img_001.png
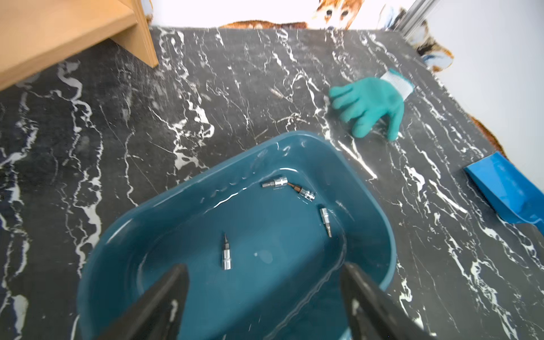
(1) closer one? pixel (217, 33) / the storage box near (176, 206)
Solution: the storage box near (176, 206)
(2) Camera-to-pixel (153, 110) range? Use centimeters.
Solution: roughly 25.6 cm
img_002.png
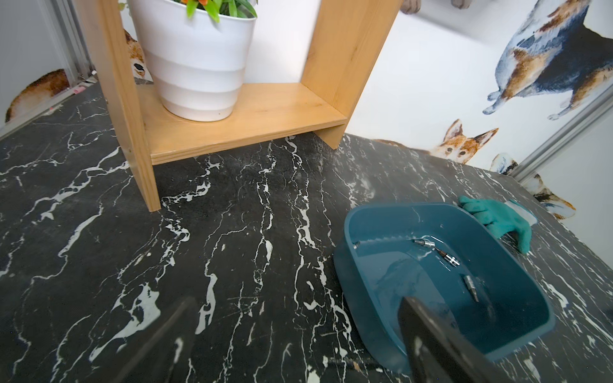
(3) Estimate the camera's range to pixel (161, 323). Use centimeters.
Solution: roughly 7.8 cm
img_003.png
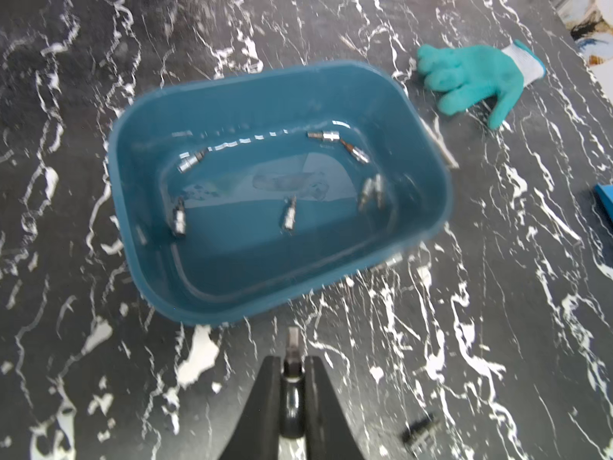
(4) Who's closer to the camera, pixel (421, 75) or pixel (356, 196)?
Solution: pixel (356, 196)
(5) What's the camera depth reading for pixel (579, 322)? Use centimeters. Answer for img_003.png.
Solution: roughly 29.2 cm
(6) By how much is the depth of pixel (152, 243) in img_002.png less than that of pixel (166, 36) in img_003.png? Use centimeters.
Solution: 4.2 cm
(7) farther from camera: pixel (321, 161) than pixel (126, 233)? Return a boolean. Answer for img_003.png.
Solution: true
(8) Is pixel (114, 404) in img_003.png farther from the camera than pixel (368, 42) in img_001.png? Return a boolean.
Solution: false
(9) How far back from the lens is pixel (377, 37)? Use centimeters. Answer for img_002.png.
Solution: roughly 35.1 cm
